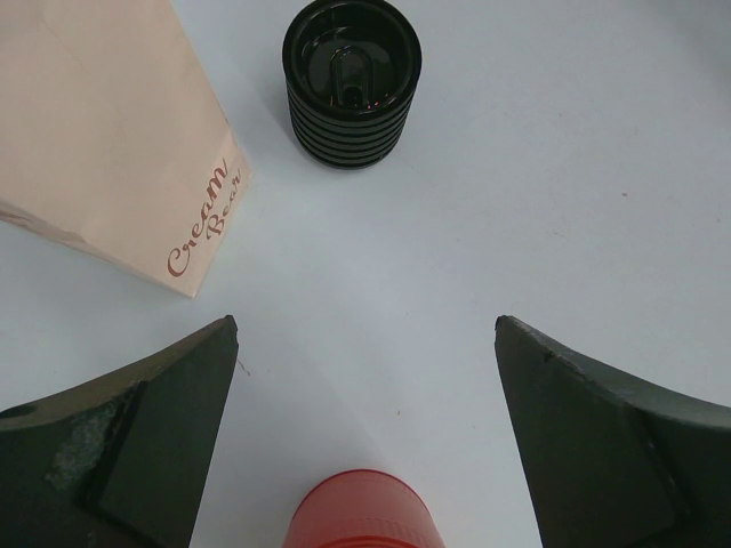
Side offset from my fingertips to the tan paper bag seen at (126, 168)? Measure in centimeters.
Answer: Left: 11.1cm
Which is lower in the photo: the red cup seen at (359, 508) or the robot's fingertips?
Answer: The red cup seen at (359, 508)
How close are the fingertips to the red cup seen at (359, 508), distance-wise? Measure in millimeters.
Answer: 133mm
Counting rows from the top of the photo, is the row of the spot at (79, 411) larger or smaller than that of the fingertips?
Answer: Larger
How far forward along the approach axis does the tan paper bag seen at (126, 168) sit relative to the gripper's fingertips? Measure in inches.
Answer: 3.5in
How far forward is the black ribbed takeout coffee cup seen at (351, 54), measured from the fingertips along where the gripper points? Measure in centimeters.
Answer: 22.5cm
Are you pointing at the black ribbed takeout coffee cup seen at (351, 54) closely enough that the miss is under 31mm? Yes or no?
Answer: Yes
